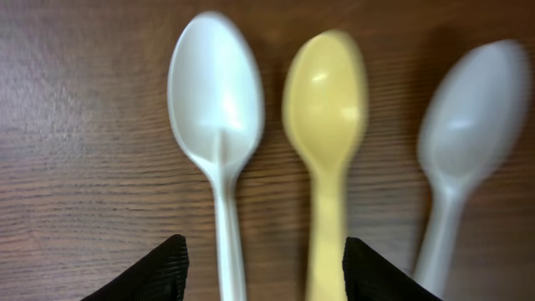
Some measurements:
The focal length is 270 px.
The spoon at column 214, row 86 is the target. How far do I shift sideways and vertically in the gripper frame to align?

0.020 metres left and 0.049 metres up.

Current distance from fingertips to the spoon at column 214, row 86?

0.065 metres.

